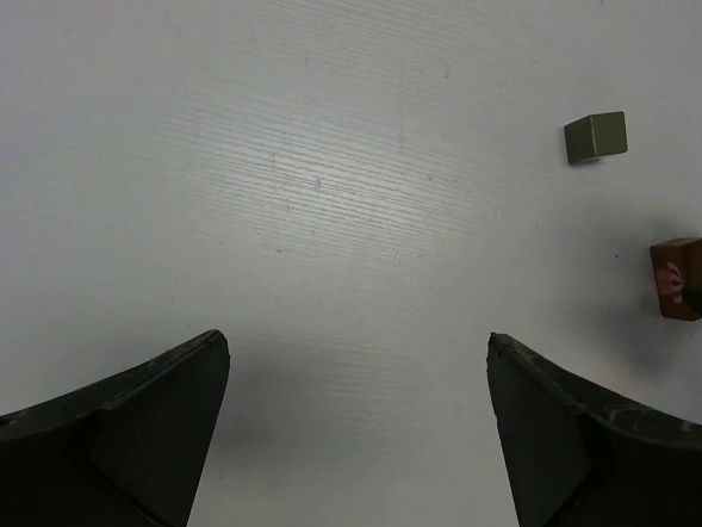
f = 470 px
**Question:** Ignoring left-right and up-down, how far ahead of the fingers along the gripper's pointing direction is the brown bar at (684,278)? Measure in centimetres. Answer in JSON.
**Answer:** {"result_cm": 14.9}

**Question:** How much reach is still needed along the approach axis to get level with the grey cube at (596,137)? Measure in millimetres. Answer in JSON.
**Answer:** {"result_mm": 207}

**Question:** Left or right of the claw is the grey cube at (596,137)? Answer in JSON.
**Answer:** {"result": "right"}

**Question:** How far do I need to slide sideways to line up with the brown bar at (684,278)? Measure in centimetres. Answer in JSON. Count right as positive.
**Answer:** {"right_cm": 24.0}

